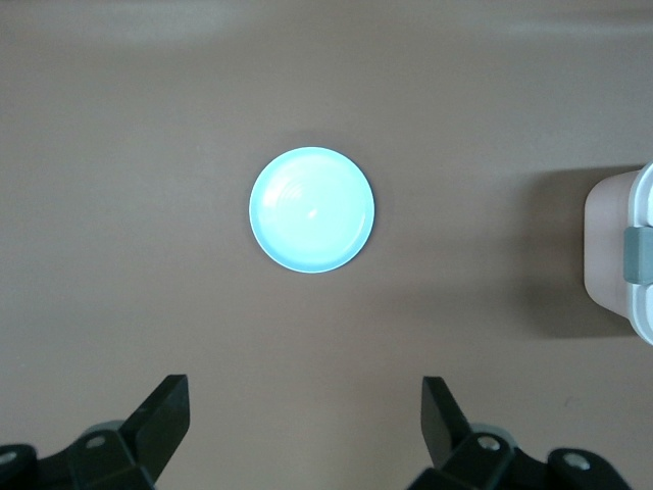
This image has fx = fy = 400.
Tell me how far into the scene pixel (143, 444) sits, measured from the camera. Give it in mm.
116 mm
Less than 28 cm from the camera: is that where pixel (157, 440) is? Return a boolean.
true
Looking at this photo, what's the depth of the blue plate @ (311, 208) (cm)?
59.8 cm
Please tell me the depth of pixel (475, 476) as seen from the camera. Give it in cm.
9.2 cm
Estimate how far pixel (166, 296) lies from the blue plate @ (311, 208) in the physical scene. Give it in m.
0.271 m
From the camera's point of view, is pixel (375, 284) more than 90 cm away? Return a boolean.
false
